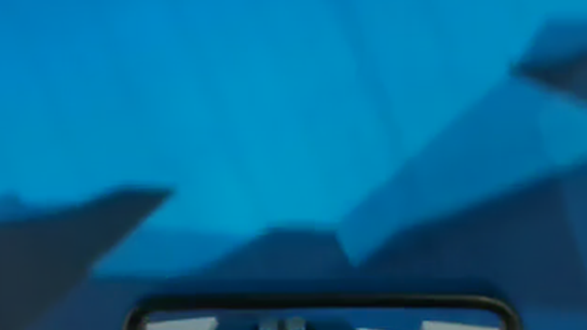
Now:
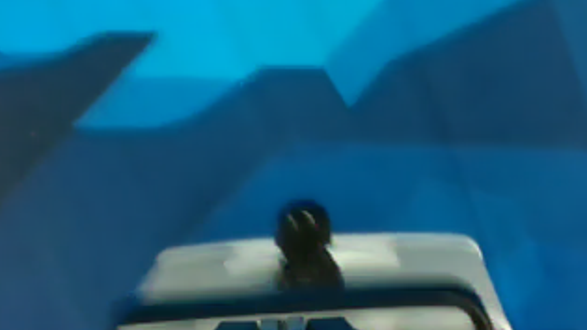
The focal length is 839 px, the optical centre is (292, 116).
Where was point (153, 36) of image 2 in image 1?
[170, 192]
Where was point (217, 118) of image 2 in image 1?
[228, 277]
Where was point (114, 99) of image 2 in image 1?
[129, 253]
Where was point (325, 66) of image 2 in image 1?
[336, 229]
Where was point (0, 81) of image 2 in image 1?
[18, 229]
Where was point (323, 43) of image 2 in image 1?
[335, 212]
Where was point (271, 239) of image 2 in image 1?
out of view
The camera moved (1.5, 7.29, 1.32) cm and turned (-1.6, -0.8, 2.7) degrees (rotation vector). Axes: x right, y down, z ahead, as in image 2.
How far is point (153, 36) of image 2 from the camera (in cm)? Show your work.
In image 1: (170, 192)
Lens distortion: small
Corrected for the turn = (170, 192) rotated by (1.6, 0.8, -2.7) degrees = (185, 174)
Disparity in y = 174 - 36 = 138 px
Pixels from centre = 174 - 116 = 58 px
Depth = (focal length * move down - pixels from centre * move ahead) / disparity = (839 * 7.29 - 58 * 1.32) / 138 = (6116.31 - 76.56) / 138 = 6039.75 / 138 = 43.8 cm
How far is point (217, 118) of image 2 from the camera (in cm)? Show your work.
In image 1: (228, 277)
Lens distortion: small
Corrected for the turn = (228, 277) rotated by (1.6, 0.8, -2.7) degrees = (247, 255)
Disparity in y = 255 - 118 = 137 px
Pixels from centre = 255 - 116 = 139 px
Depth = (focal length * move down - pixels from centre * move ahead) / disparity = (839 * 7.29 - 139 * 1.32) / 137 = (6116.31 - 183.48) / 137 = 5932.83 / 137 = 43.3 cm
